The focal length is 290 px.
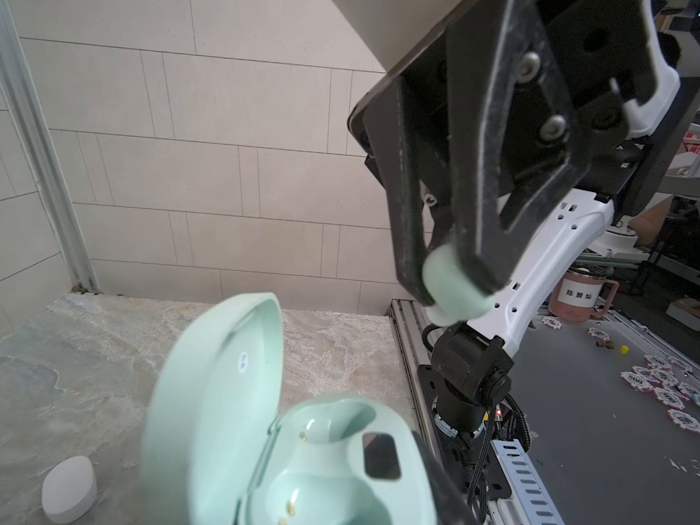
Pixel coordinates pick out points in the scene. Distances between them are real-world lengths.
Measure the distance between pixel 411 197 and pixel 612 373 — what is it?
2.272ft

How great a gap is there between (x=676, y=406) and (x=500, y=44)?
707mm

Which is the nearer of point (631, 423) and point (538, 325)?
point (631, 423)

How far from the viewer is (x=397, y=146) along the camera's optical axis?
0.099 metres

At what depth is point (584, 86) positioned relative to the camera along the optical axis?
10.8 cm

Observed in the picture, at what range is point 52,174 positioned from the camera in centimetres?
56.3

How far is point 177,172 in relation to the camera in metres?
0.587

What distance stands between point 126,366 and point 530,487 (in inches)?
23.81

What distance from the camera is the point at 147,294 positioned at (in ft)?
2.283

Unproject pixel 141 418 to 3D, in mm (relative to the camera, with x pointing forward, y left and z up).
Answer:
(383, 288, -201)

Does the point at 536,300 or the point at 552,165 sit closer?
the point at 552,165

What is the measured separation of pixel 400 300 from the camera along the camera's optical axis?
70.9 cm

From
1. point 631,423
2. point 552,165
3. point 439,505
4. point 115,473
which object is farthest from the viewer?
point 631,423

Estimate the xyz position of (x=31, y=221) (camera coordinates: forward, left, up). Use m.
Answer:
(0.550, 0.622, 0.076)

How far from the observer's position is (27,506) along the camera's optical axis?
28.2 centimetres

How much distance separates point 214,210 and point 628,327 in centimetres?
96.9

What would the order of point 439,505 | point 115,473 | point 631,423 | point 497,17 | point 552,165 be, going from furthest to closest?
point 631,423 > point 115,473 > point 552,165 > point 497,17 > point 439,505

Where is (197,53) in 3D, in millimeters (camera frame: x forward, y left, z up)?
(513, 264, 335)

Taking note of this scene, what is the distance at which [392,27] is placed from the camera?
0.117 meters

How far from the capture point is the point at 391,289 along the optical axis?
2.325 ft

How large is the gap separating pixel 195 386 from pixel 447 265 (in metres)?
0.060

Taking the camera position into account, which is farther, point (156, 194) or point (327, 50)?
point (156, 194)

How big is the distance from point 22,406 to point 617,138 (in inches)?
25.64
